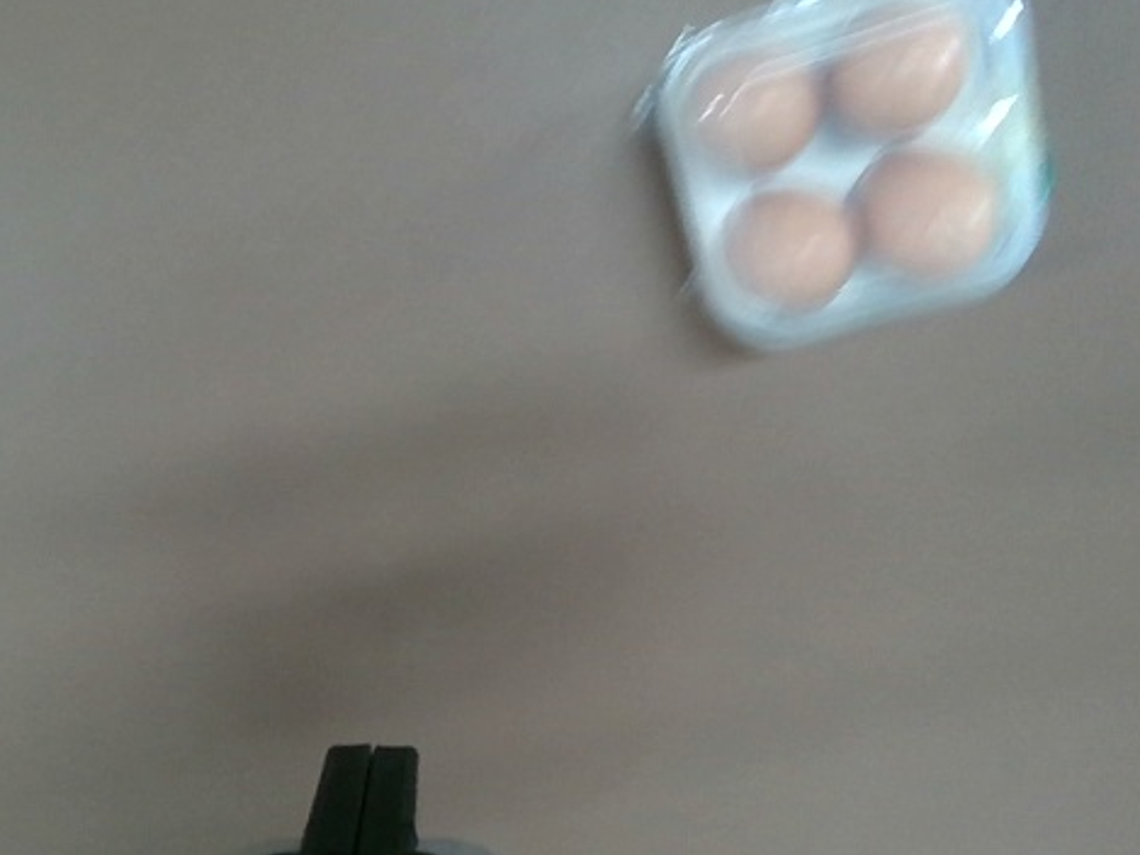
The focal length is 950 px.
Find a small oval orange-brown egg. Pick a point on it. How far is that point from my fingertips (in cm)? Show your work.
Where the fingertips would meet: pixel (373, 801), depth ≈ 16.4 cm
Small oval orange-brown egg: pixel (757, 100), depth ≈ 29.0 cm
Ahead = object depth − fingertip depth = 29.0 − 16.4 = 12.6 cm
Right of the fingertips ≈ 11.1 cm
Down from the fingertips ≈ -16.9 cm
Straight-line distance = √(ahead² + right² + down²) = √(12.6² + 11.1² + (-16.9)²) = 23.8 cm
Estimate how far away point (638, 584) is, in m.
0.38
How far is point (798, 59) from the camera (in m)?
0.29
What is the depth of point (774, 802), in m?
0.39
